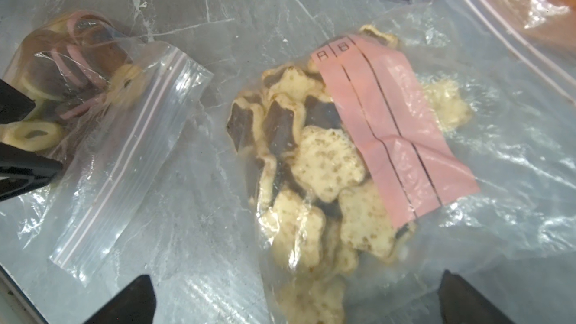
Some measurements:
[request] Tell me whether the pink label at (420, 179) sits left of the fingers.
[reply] no
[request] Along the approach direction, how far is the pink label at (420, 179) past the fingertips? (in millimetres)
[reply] roughly 33 mm
